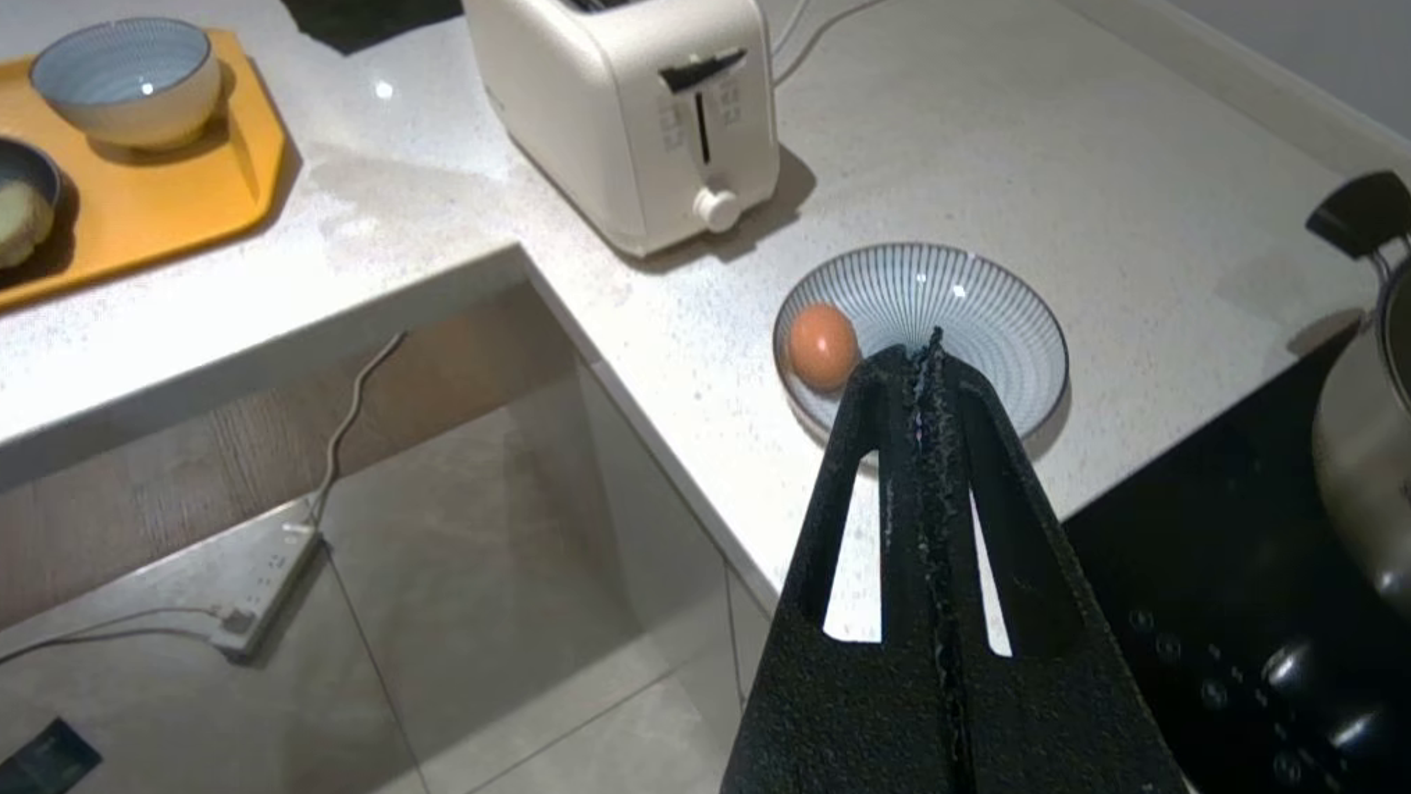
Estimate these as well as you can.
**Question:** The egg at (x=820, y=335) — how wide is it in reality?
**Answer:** Around 41 millimetres, I'd say.

